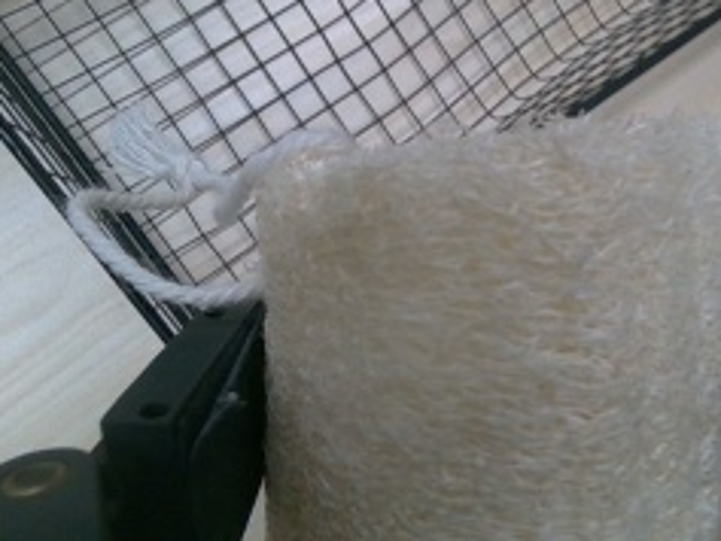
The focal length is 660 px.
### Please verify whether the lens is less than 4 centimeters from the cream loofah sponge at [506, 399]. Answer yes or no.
No

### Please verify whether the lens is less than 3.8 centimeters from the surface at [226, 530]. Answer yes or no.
No

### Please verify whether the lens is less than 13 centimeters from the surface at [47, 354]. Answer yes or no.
No

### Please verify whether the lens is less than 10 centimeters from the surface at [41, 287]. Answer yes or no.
No

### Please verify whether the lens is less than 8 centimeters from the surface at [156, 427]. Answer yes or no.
Yes

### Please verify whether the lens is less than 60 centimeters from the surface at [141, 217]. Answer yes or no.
Yes

